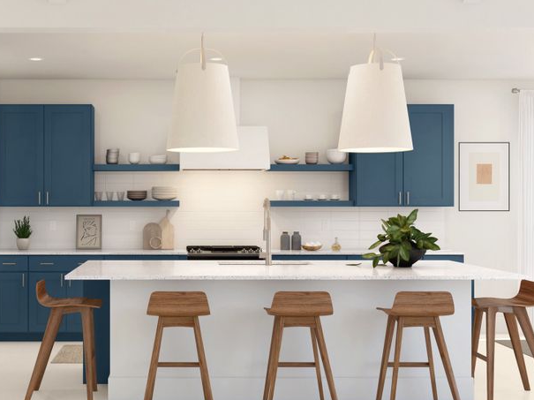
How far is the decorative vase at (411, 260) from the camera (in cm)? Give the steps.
Opposite edges: (393, 266), (426, 250)
Actual span ≈ 26.5 cm
Span in pixels = √((426 - 393)² + (266 - 250)²) = 37 px
Focal length ≈ 730 px
Distance from the camera = focal length · actual span / span in pixels = 730 · 26.5 / 37 = 522.8 cm
